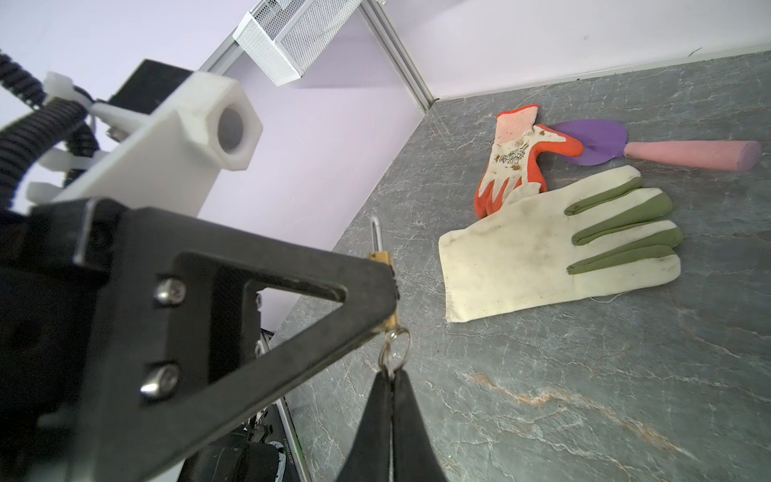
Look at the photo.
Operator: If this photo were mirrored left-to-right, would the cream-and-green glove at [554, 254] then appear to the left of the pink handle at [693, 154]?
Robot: no
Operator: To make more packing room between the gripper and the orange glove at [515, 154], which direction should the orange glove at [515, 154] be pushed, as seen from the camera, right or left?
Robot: right
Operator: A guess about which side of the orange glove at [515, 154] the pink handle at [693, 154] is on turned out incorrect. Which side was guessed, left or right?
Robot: left
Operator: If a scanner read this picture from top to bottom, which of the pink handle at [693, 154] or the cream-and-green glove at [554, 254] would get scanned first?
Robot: the pink handle
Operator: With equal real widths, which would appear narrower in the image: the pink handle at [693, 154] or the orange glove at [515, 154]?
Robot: the orange glove
